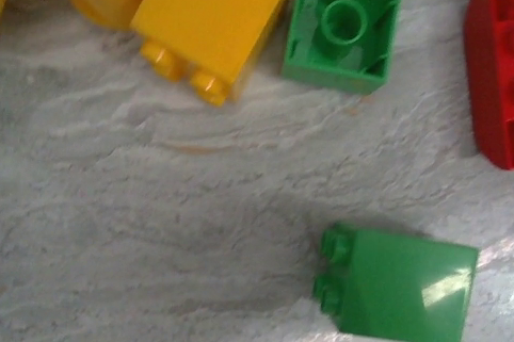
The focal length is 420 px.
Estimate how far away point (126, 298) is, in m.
0.149
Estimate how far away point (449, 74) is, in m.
0.151
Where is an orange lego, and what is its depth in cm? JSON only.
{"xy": [205, 19], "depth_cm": 11.2}
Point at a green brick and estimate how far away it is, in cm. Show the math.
Pixel: (387, 286)
Edge pixels: (321, 274), (468, 300)
Size in pixels = sqrt((468 - 321)**2 + (300 - 274)**2) = 149 px
Actual size ~ 4.7 cm
Depth = focal length * actual size / size in pixels = 420 * 4.7 / 149 = 13.2 cm
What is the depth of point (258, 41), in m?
0.118
